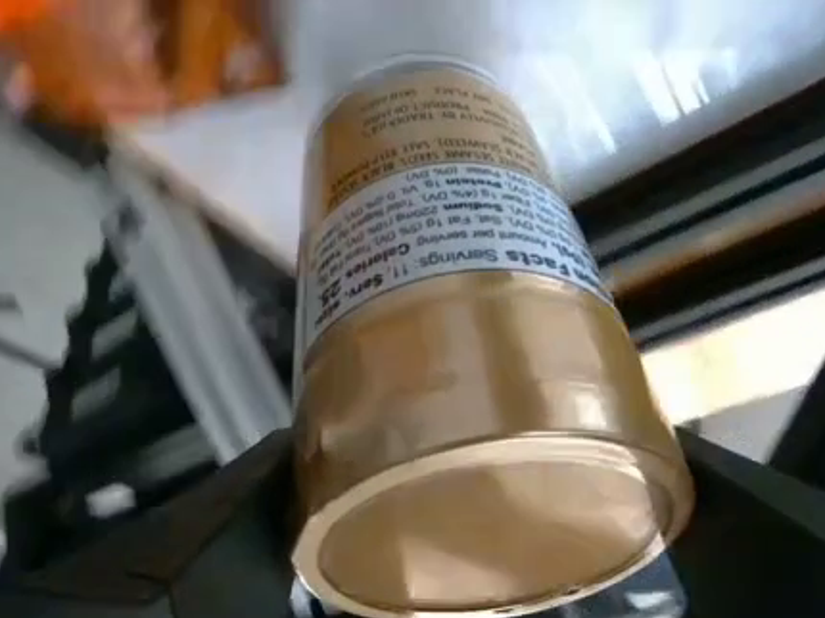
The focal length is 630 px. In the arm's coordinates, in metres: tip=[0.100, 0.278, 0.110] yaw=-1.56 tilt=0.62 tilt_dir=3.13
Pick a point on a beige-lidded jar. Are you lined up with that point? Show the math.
Beige-lidded jar: at (463, 365)
Going straight down, the gripper lands at: (480, 454)
Gap right in the image ≈ -0.005 m
Gap up in the image ≈ 0.027 m
Image right, in the arm's axes = (cos(yaw), sin(yaw)) = (cos(-1.56), sin(-1.56)) = (0.011, -1.000)
Image up, in the arm's axes = (-sin(yaw), cos(yaw)) = (1.000, 0.011)
Move = gap right × image right + gap up × image up = -0.005 × (0.011, -1.000) + 0.027 × (1.000, 0.011) = (0.027, 0.005) m
Goal = tip + move = (0.100, 0.278) + (0.027, 0.005) = (0.127, 0.283) m
Length of the move = √(0.027² + 0.005²) = 0.027 m
Lined up (within 0.02 m)? 0.027 ≥ 0.02, so no
